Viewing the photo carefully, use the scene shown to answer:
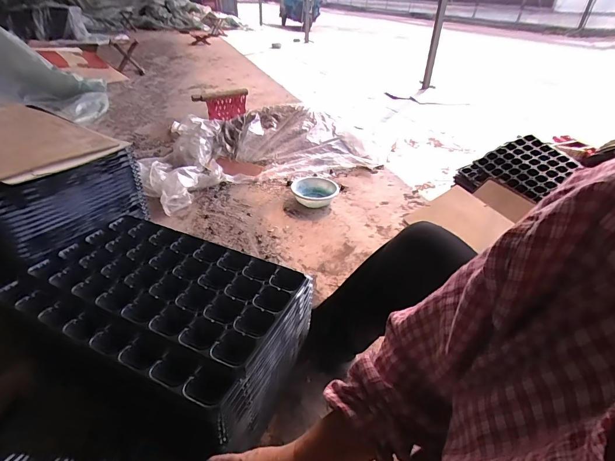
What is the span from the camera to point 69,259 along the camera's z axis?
2.250ft

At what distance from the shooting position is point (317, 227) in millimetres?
1326

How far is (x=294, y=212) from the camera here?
1412mm

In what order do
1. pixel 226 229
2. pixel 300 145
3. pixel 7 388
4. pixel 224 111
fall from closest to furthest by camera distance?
pixel 7 388 → pixel 226 229 → pixel 300 145 → pixel 224 111

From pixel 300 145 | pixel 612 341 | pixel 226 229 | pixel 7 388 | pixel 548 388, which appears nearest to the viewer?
pixel 612 341

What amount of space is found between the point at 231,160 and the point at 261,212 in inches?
18.24

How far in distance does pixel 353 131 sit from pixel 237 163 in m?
0.768

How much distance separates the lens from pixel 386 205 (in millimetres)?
1502

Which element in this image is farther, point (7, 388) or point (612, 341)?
point (7, 388)

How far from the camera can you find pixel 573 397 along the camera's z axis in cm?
18.0

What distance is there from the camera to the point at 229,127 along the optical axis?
1813 millimetres

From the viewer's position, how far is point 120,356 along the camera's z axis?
19.96 inches

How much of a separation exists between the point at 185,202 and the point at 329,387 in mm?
1163

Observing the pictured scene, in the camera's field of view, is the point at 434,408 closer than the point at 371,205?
Yes

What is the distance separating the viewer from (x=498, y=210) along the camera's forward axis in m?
1.205

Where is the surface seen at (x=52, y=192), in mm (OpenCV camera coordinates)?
(-524, -77, 703)

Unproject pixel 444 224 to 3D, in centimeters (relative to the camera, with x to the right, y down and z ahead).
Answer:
(52.3, -2.3, 130.1)

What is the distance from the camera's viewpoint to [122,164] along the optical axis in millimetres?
809

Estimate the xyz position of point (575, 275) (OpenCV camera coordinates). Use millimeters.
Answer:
(149, 25, 190)

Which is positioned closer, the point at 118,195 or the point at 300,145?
the point at 118,195

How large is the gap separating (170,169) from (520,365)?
1.631m

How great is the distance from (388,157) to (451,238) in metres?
1.542

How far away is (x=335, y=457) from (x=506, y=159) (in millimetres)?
1355
